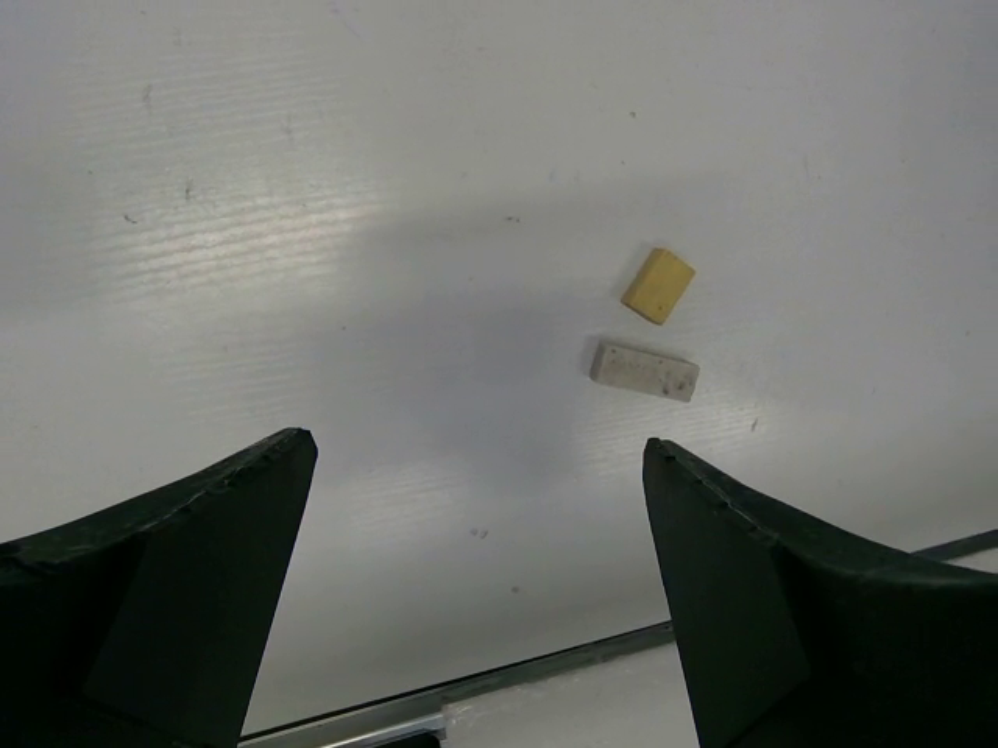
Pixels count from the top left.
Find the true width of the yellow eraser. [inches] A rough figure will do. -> 1 in
